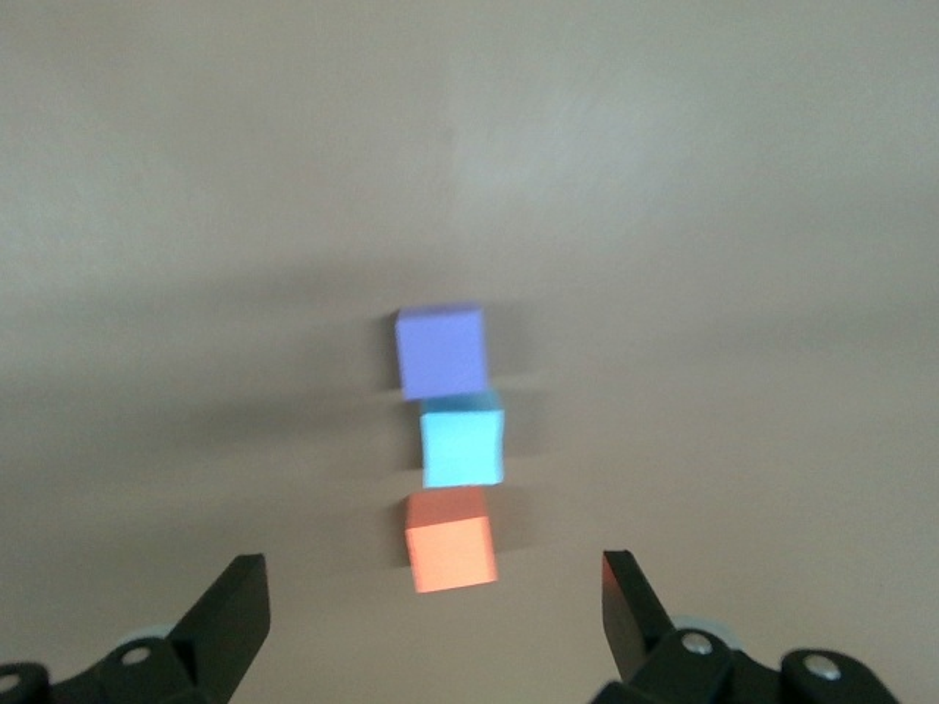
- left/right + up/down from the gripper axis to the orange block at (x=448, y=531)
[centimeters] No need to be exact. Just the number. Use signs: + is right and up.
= [-1, -11]
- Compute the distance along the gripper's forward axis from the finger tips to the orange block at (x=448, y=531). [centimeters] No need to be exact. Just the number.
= 27
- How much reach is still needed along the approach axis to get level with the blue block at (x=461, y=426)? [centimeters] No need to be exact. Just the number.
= 26
